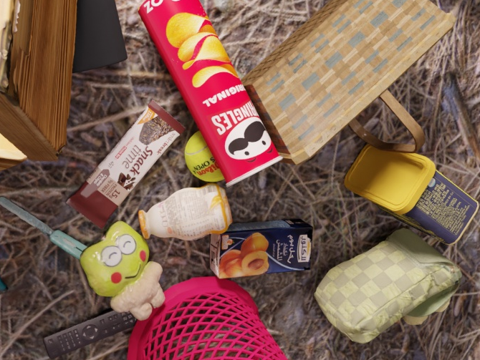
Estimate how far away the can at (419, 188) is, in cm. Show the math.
Opposite edges: (358, 154), (470, 221)
True span ≈ 16.8 cm
Span in pixels = sqrt((470 - 358)^2 + (221 - 154)^2) = 131 px
Focal length ≈ 660 px
Distance from the camera = focal length * true span / span in pixels = 660 * 16.8 / 131 = 84.6 cm
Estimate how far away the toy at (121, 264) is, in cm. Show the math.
Opposite edges: (87, 247), (150, 315)
True span ≈ 11.0 cm
Span in pixels = sqrt((150 - 87)^2 + (315 - 247)^2) = 93 px
Distance from the camera = focal length * true span / span in pixels = 660 * 11.0 / 93 = 78.1 cm
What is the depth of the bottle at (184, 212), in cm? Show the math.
Opposite edges: (139, 224), (229, 206)
True span ≈ 11.1 cm
Span in pixels = sqrt((229 - 139)^2 + (224 - 206)^2) = 92 px
Distance from the camera = focal length * true span / span in pixels = 660 * 11.1 / 92 = 79.6 cm
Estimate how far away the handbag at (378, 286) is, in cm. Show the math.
Opposite edges: (330, 323), (444, 256)
True span ≈ 17.9 cm
Span in pixels = sqrt((444 - 330)^2 + (323 - 256)^2) = 132 px
Distance from the camera = focal length * true span / span in pixels = 660 * 17.9 / 132 = 89.5 cm
